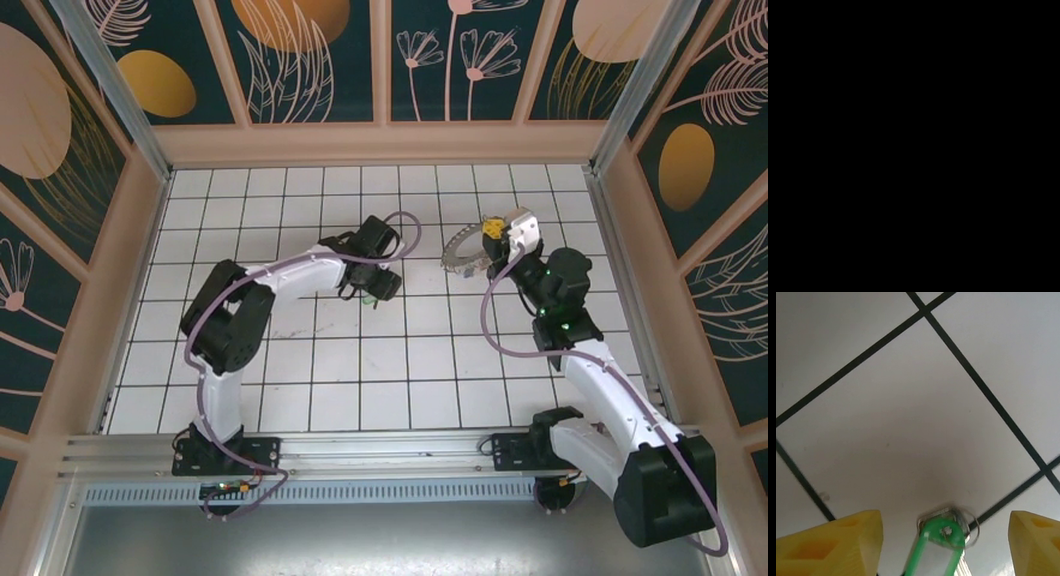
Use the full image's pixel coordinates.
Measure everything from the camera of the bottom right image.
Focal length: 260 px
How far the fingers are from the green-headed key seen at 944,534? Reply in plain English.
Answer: Distance from the claw tips to the green-headed key seen at 944,534 is estimated at 1.4 inches.
